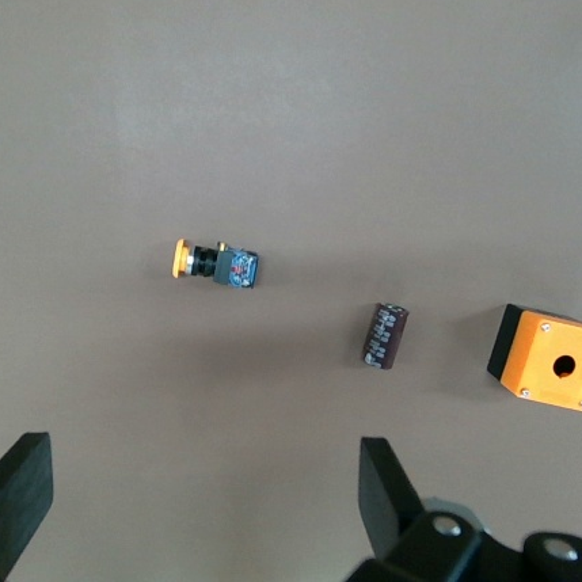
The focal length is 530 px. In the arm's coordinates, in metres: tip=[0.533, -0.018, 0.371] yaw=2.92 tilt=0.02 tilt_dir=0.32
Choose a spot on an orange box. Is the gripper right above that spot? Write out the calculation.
Orange box: pixel (547, 358)
Where the gripper would land: (236, 275)
Error right in the picture ≈ 0.286 m
Error up in the picture ≈ -0.075 m
Picture right, in the arm's axes = (cos(yaw), sin(yaw)) = (cos(2.92), sin(2.92)) = (-0.976, 0.220)
Picture up, in the arm's axes = (-sin(yaw), cos(yaw)) = (-0.220, -0.976)
Move = error right × picture right + error up × picture up = 0.286 × (-0.976, 0.220) + (-0.075) × (-0.220, -0.976) = (-0.263, 0.136) m
Goal = tip + move = (0.533, -0.018) + (-0.263, 0.136) = (0.270, 0.118) m
Length of the move = √((-0.263)² + 0.136²) = 0.296 m
Lined up (within 0.02 m)? 0.296 ≥ 0.02, so no
